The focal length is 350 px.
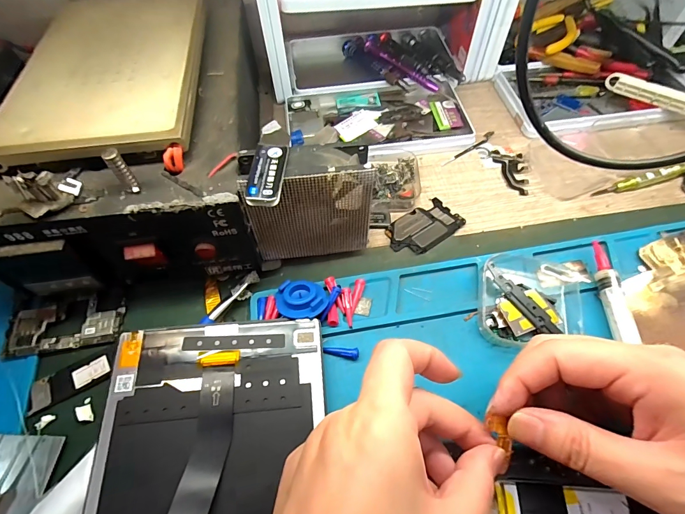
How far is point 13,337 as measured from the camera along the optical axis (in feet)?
0.782

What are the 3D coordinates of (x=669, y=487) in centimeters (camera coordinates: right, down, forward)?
(12.6, 8.9, 13.7)

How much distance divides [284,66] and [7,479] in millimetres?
368

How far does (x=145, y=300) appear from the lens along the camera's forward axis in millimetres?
267

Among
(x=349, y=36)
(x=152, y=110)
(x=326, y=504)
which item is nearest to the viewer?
(x=326, y=504)

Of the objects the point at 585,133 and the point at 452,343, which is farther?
the point at 585,133

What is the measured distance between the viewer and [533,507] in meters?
0.184

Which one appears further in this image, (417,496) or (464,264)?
(464,264)

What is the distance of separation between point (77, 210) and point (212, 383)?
0.401 feet

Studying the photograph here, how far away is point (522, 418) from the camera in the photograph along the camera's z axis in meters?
0.175

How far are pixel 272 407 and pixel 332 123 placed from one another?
27.8cm

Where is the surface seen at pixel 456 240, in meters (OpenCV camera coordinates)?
(0.092, -0.013, 0.285)

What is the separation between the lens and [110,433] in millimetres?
197

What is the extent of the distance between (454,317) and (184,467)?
18.5 cm

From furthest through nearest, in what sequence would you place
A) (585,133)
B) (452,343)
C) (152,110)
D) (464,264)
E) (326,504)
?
(585,133) > (464,264) > (452,343) > (152,110) > (326,504)

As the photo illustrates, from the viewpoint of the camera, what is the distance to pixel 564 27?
0.385 metres

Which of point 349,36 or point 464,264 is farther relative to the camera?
point 349,36

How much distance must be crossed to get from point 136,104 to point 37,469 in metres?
0.218

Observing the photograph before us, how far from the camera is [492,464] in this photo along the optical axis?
0.553ft

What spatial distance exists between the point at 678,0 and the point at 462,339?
432 mm

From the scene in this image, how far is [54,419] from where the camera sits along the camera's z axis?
0.220 metres

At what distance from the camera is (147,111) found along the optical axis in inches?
8.23

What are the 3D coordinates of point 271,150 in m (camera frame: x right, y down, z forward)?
(-0.042, -0.062, 0.208)
